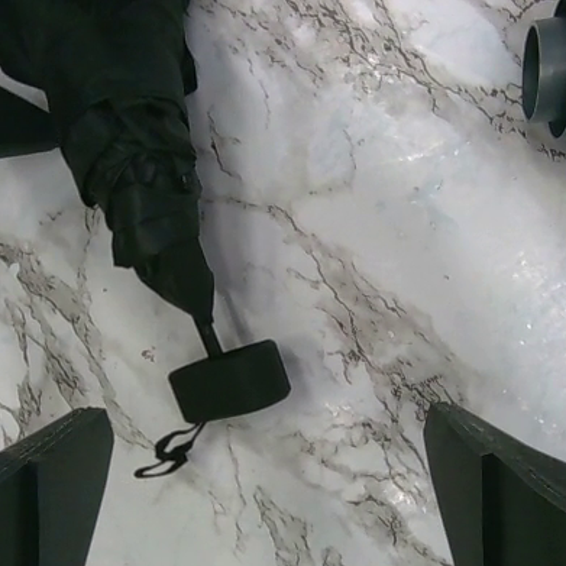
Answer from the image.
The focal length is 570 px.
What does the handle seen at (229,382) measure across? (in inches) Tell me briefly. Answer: Maybe 1.0 inches.
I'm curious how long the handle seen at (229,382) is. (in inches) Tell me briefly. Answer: Looks like 1.8 inches.
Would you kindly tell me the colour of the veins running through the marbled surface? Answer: Greyish brown.
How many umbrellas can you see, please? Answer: Just one.
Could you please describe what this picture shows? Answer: A folded black umbrella with a strap on its handle lies on a white marbled surface, with two dark gripper fingers at the lower corners and part of a grey cylindrical object at the upper right.
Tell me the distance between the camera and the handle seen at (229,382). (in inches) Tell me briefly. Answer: Estimated at 8.6 inches.
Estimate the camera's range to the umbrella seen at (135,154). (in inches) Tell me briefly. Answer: About 7.7 inches.
